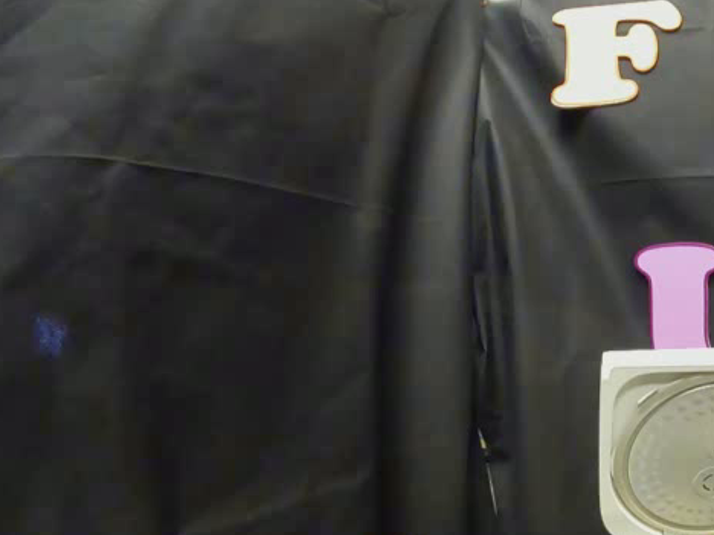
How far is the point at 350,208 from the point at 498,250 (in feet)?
1.108

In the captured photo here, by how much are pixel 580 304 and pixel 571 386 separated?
6.75 inches

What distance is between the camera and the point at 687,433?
0.356 metres

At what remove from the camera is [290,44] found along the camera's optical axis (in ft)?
1.845

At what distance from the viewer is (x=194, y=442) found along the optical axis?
0.440 meters

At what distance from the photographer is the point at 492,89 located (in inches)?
37.57

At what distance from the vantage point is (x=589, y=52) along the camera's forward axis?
0.877 metres

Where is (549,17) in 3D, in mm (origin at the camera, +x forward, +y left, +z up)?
(955, -375, 687)

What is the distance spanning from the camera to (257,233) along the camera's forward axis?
20.75 inches

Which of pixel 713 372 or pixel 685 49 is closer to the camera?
pixel 713 372

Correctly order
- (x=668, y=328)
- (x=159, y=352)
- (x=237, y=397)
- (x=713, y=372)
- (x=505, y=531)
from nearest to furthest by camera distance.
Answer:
(x=713, y=372)
(x=159, y=352)
(x=237, y=397)
(x=668, y=328)
(x=505, y=531)

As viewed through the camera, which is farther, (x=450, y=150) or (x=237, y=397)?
(x=450, y=150)

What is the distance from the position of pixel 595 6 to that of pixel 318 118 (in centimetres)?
76.7

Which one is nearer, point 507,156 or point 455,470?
point 455,470

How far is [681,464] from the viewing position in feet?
1.184

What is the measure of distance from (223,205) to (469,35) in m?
0.774

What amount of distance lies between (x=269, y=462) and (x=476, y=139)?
0.735 meters

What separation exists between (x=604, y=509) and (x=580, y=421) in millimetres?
365

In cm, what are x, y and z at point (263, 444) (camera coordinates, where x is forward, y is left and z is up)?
(49.8, 11.5, -20.7)

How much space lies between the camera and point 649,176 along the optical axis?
76.0cm

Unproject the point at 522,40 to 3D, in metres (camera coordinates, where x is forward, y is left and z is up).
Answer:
(0.986, -0.322, 0.613)

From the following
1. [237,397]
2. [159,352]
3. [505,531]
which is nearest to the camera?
[159,352]

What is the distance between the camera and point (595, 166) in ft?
2.733
